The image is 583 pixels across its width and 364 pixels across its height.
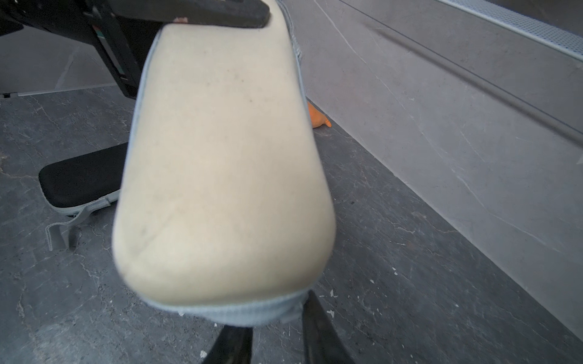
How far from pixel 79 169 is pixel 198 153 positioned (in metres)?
0.319

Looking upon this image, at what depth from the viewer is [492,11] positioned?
0.261 metres

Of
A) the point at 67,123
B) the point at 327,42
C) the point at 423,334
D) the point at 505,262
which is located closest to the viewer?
the point at 423,334

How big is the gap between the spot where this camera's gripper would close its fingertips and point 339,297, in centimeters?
24.6

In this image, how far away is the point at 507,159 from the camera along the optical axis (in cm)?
36.1

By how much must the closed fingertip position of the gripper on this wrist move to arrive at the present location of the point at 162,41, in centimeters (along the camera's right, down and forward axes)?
(-5.8, -11.5, 0.4)

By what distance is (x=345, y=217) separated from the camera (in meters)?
0.387

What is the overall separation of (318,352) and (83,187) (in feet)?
1.096

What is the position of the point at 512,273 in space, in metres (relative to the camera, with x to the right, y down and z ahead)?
(0.458, 0.167, 0.401)

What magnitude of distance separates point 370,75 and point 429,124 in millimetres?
168

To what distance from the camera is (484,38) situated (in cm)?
33.3

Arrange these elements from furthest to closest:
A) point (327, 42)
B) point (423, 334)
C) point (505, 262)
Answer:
point (327, 42) > point (505, 262) > point (423, 334)

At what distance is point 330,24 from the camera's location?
0.515m

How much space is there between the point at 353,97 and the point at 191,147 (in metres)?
0.547

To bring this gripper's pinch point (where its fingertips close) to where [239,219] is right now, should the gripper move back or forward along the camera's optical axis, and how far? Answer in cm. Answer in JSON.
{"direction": "back", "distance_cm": 4.0}

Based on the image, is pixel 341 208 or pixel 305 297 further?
pixel 341 208

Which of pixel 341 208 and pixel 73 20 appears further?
pixel 341 208

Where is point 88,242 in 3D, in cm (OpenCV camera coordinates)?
(-25.0, 7.3, 26.5)

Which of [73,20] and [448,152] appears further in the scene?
[448,152]

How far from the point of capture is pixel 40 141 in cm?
33.3

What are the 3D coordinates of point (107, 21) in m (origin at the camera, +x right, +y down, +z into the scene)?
(-0.089, -0.077, 0.104)

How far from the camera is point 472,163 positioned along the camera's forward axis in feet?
1.305

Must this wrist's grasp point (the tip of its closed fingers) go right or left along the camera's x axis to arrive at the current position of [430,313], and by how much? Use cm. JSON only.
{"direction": "right", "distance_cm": 23.3}

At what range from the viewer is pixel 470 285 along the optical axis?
36.4 centimetres

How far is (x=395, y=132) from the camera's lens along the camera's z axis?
1.583 ft

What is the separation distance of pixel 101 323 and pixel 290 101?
11.80 inches

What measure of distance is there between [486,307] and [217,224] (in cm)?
50.8
